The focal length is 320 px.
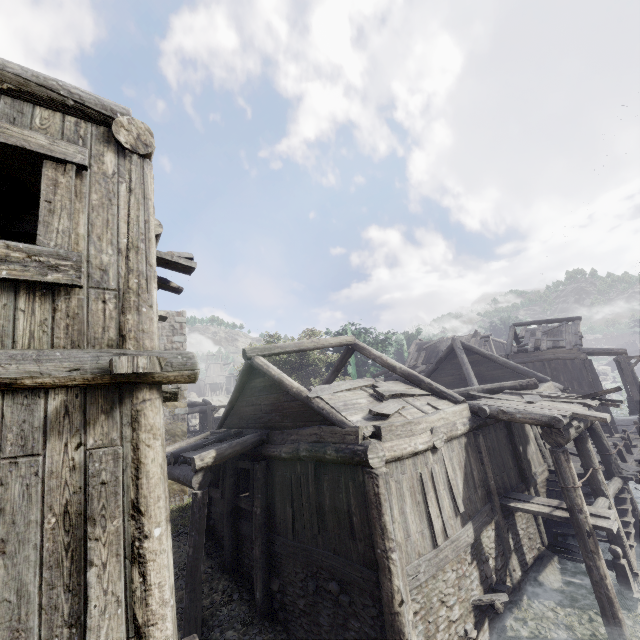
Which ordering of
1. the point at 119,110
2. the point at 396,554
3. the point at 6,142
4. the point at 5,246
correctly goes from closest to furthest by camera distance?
the point at 5,246 < the point at 6,142 < the point at 119,110 < the point at 396,554

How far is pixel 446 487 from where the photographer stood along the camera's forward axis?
27.9ft

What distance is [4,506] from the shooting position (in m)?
2.17

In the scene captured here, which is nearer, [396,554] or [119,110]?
[119,110]

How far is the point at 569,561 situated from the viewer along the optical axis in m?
10.5

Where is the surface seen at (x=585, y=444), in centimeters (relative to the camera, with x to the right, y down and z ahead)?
(822, 385, 991)

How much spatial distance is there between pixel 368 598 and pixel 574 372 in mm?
23656

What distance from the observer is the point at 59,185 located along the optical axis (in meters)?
2.93

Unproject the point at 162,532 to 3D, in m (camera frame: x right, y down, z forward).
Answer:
(-1.28, 1.73, 2.61)

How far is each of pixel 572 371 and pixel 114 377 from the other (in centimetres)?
2853

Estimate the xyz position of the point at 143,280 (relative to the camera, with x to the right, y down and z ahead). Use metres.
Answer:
(-1.72, -0.38, 3.12)

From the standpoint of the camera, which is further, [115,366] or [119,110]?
[119,110]

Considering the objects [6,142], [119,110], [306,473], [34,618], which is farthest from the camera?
[306,473]

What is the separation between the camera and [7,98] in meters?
2.99

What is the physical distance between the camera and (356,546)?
707 cm

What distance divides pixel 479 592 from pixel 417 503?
9.70ft

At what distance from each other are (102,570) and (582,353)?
28584 millimetres

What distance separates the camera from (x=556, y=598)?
912 cm

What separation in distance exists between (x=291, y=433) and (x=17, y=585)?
7632 mm

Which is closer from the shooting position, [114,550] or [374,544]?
[114,550]

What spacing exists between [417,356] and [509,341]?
8.38 m

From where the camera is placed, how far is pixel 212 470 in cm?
1320

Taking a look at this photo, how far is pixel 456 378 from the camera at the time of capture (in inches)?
788
